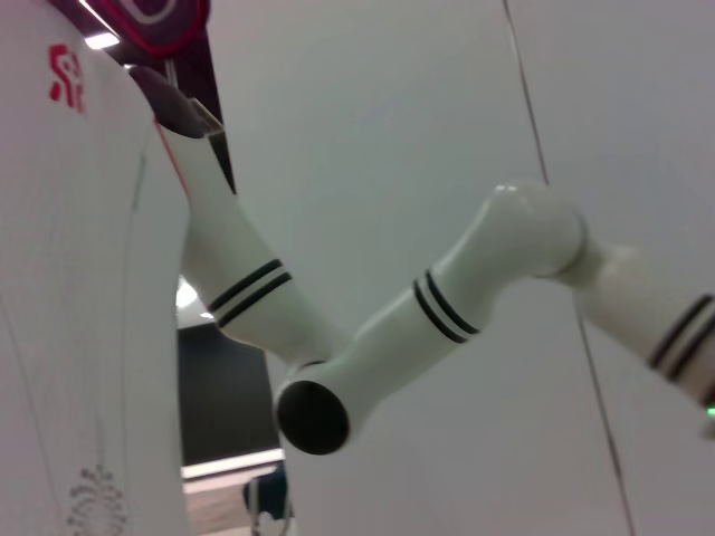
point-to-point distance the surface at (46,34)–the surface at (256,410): 148.3 in
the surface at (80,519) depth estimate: 10.5 in
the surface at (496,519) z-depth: 31.5 in
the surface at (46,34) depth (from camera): 11.4 in
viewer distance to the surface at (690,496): 30.5 in
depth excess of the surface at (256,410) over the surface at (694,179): 122.0 in
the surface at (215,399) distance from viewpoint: 155.3 in
